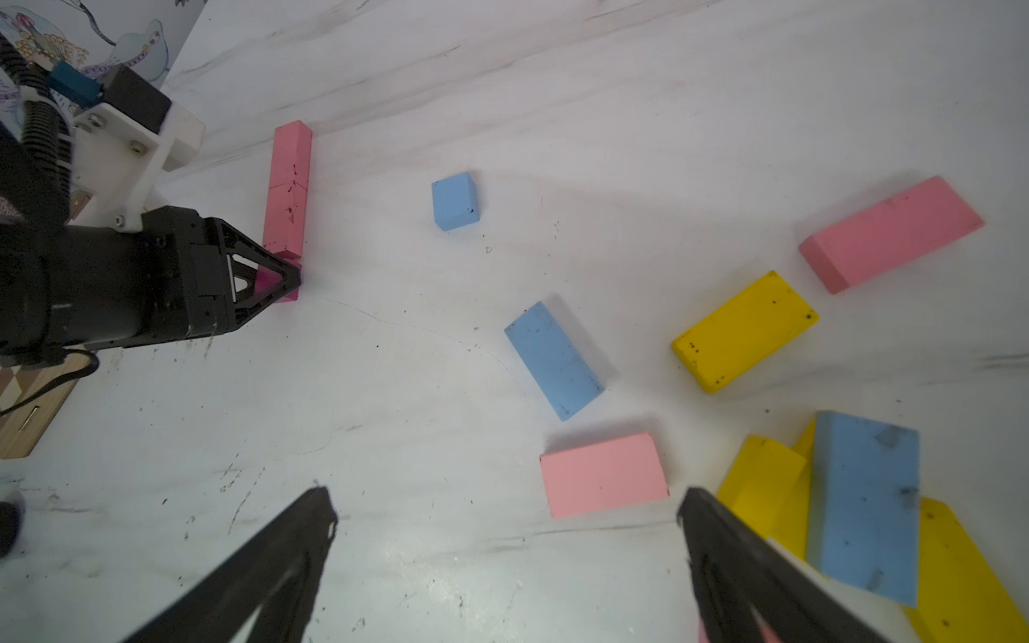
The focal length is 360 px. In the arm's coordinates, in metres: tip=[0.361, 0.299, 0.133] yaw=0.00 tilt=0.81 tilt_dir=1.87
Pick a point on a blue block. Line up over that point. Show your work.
Blue block: at (569, 384)
Where the gripper would land: (561, 471)
Error right in the image ≈ 0.007 m
Error up in the image ≈ 0.043 m
Image right, in the arm's axes = (cos(yaw), sin(yaw)) = (cos(0.00), sin(0.00)) = (1.000, 0.000)
Image up, in the arm's axes = (-sin(yaw), cos(yaw)) = (0.000, 1.000)
Move = error right * image right + error up * image up = 0.007 * (1.000, 0.000) + 0.043 * (0.000, 1.000) = (0.007, 0.043) m
Goal = tip + move = (0.361, 0.299) + (0.007, 0.043) = (0.368, 0.342) m
Distance to move = sqrt(0.007^2 + 0.043^2) = 0.044 m
Lined up to begin with (within 0.02 m)? 0.044 >= 0.02, so no
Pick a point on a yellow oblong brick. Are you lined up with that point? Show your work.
Yellow oblong brick: at (766, 315)
Where the gripper would land: (561, 471)
Error right in the image ≈ 0.106 m
Error up in the image ≈ 0.073 m
Image right, in the arm's axes = (cos(yaw), sin(yaw)) = (cos(0.00), sin(0.00)) = (1.000, 0.000)
Image up, in the arm's axes = (-sin(yaw), cos(yaw)) = (0.000, 1.000)
Move = error right * image right + error up * image up = 0.106 * (1.000, 0.000) + 0.073 * (0.000, 1.000) = (0.106, 0.073) m
Goal = tip + move = (0.361, 0.299) + (0.106, 0.073) = (0.467, 0.372) m
Distance to move = sqrt(0.106^2 + 0.073^2) = 0.129 m
Lined up (within 0.02 m)? 0.129 >= 0.02, so no
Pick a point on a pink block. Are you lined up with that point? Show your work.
Pink block: at (609, 474)
Where the gripper would land: (561, 471)
Error right in the image ≈ 0.025 m
Error up in the image ≈ 0.000 m
Image right, in the arm's axes = (cos(yaw), sin(yaw)) = (cos(0.00), sin(0.00)) = (1.000, 0.000)
Image up, in the arm's axes = (-sin(yaw), cos(yaw)) = (0.000, 1.000)
Move = error right * image right + error up * image up = 0.025 * (1.000, 0.000) + 0.000 * (0.000, 1.000) = (0.025, 0.000) m
Goal = tip + move = (0.361, 0.299) + (0.025, 0.000) = (0.386, 0.299) m
Distance to move = sqrt(0.025^2 + 0.000^2) = 0.025 m
Lined up (within 0.02 m)? 0.025 >= 0.02, so no
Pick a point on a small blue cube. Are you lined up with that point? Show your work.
Small blue cube: at (455, 208)
Where the gripper would land: (561, 471)
Error right in the image ≈ -0.067 m
Error up in the image ≈ 0.157 m
Image right, in the arm's axes = (cos(yaw), sin(yaw)) = (cos(0.00), sin(0.00)) = (1.000, 0.000)
Image up, in the arm's axes = (-sin(yaw), cos(yaw)) = (0.000, 1.000)
Move = error right * image right + error up * image up = -0.067 * (1.000, 0.000) + 0.157 * (0.000, 1.000) = (-0.067, 0.157) m
Goal = tip + move = (0.361, 0.299) + (-0.067, 0.157) = (0.294, 0.456) m
Distance to move = sqrt((-0.067)^2 + 0.157^2) = 0.171 m
Lined up (within 0.02 m)? 0.171 >= 0.02, so no
